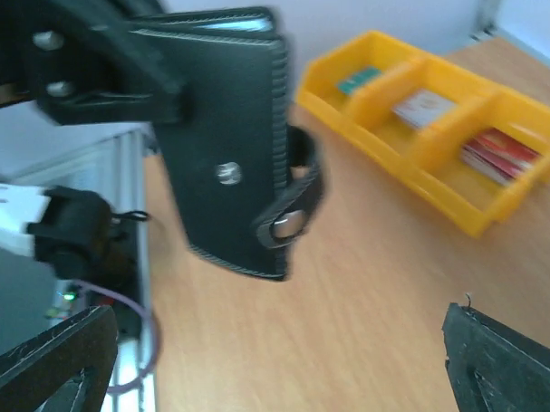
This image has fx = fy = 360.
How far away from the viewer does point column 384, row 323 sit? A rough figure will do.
It's 388 millimetres away.

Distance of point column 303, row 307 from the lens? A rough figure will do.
About 417 millimetres.

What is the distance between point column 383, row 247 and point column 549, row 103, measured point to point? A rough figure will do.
Looks like 357 millimetres.

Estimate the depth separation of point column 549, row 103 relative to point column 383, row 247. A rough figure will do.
Point column 549, row 103 is farther by 84 millimetres.

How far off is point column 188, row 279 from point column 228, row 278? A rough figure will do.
The distance is about 56 millimetres.

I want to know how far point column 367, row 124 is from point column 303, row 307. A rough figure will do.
Somewhere around 292 millimetres.

